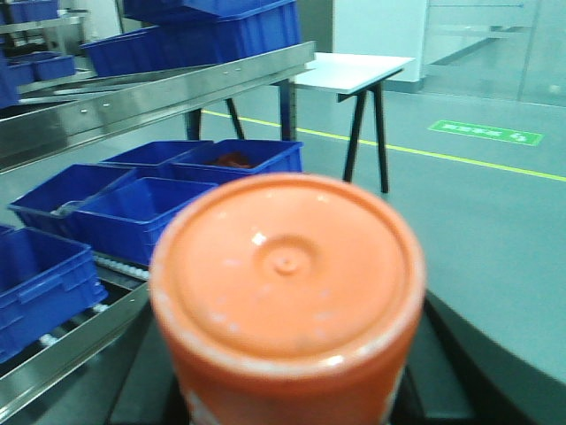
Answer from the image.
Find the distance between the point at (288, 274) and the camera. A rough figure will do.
0.08 meters.
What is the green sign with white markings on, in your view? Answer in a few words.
On the floor
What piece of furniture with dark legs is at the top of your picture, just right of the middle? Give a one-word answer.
Table
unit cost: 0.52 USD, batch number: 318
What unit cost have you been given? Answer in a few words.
0.52 USD
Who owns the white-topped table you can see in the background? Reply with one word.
Unknown
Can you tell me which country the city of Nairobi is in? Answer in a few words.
It's in Kenya
